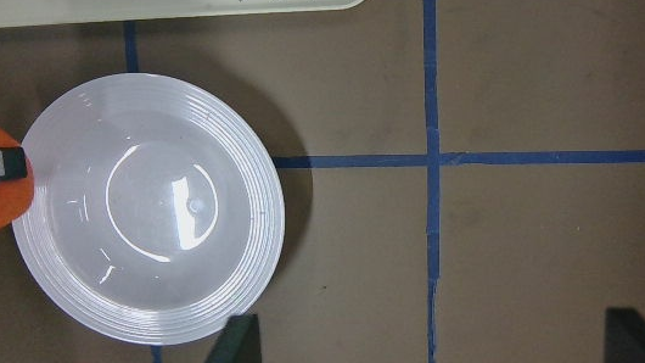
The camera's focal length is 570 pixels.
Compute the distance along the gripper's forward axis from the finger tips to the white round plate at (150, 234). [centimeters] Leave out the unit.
31.0
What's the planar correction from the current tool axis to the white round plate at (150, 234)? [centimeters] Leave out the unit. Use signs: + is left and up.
(+21.3, -7.4)
